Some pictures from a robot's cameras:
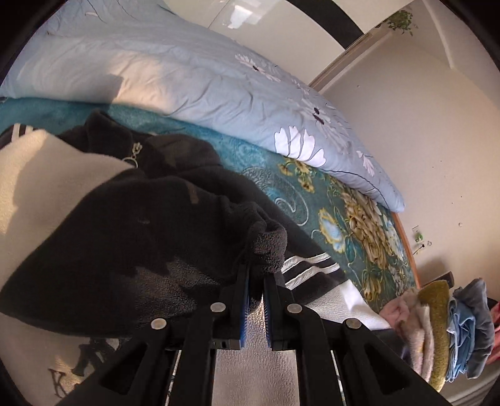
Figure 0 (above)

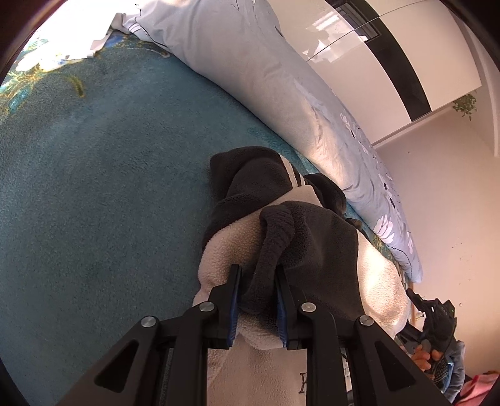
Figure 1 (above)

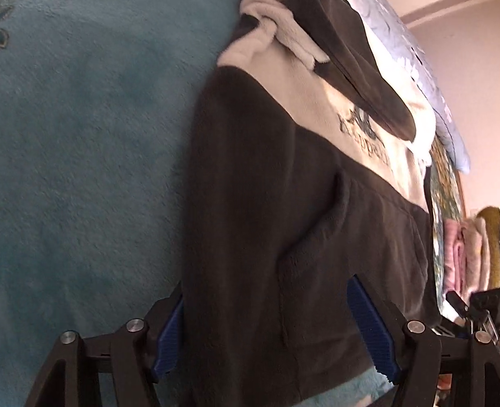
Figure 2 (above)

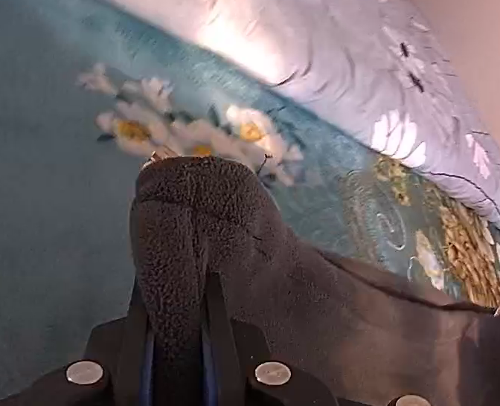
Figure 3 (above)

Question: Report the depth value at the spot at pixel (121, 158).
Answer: The spot at pixel (121, 158) has a depth from the camera of 30.0 cm.

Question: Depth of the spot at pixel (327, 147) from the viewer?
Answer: From the viewpoint of this photo, the spot at pixel (327, 147) is 52.3 cm away.

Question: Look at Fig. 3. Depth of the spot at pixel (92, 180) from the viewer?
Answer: The camera is separated from the spot at pixel (92, 180) by 27.5 cm.

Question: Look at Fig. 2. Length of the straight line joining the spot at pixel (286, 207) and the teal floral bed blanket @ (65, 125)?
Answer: Straight-line distance, the spot at pixel (286, 207) to the teal floral bed blanket @ (65, 125): 12.3 cm.

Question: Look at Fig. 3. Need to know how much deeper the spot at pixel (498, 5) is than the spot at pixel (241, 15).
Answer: Subtracting the depth of the spot at pixel (241, 15) from that of the spot at pixel (498, 5) gives 203.4 cm.

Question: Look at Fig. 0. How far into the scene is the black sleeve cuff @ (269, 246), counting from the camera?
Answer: The range from the camera to the black sleeve cuff @ (269, 246) is 12.1 cm.

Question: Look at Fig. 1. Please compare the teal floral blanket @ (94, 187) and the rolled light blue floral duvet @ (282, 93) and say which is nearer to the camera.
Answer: Of the teal floral blanket @ (94, 187) and the rolled light blue floral duvet @ (282, 93), nearest the camera position is the teal floral blanket.

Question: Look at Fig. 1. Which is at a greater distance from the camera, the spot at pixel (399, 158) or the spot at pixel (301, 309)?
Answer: Between the spot at pixel (301, 309) and the spot at pixel (399, 158), the one that lies farther from the camera is the spot at pixel (399, 158).

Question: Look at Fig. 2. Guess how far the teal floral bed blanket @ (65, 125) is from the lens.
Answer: The z-distance from the camera to the teal floral bed blanket @ (65, 125) is 8.9 cm.

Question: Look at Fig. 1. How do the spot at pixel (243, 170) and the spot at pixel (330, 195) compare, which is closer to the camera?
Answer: The nearer to the camera, of the spot at pixel (243, 170) and the spot at pixel (330, 195), is the spot at pixel (243, 170).

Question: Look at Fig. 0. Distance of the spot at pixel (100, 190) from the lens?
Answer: The distance between the camera and the spot at pixel (100, 190) comes out to 10.4 cm.

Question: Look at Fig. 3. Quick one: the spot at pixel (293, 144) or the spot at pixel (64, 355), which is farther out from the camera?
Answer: When the spot at pixel (64, 355) and the spot at pixel (293, 144) are compared by camera distance, the farther is the spot at pixel (293, 144).

